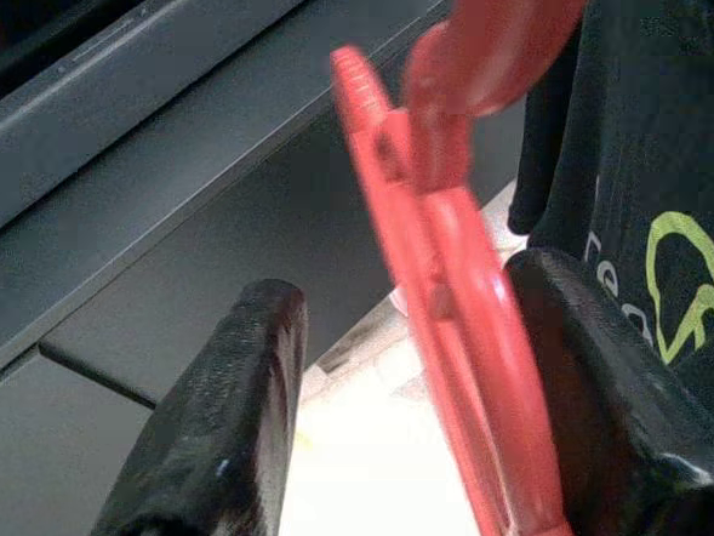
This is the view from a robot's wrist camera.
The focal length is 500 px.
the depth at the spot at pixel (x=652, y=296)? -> Its depth is about 25.2 centimetres.
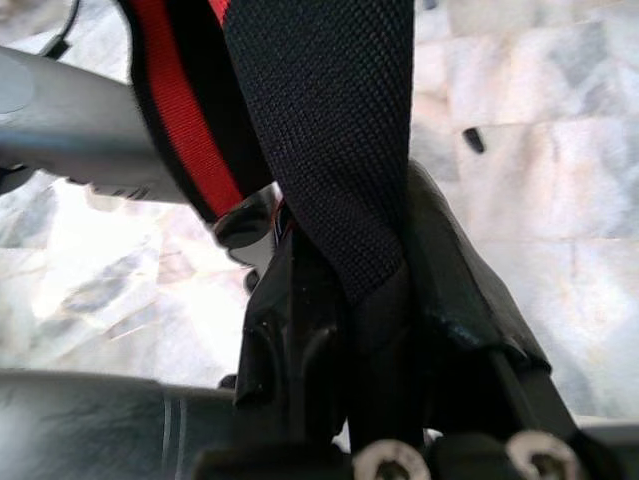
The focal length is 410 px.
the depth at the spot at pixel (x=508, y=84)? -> Its depth is about 93.5 centimetres.
